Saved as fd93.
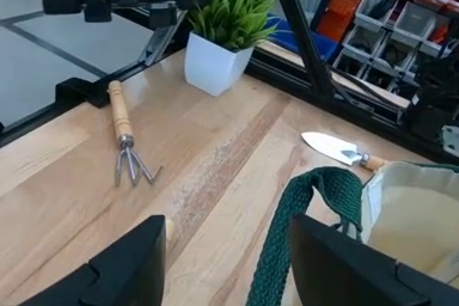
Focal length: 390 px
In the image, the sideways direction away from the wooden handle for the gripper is right.
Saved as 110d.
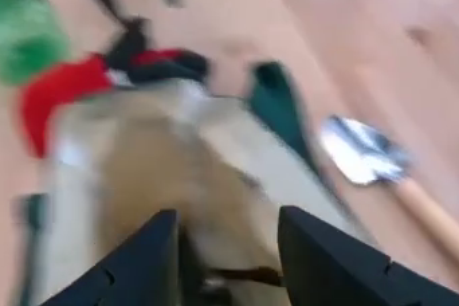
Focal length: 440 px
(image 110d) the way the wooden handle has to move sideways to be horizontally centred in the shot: left.
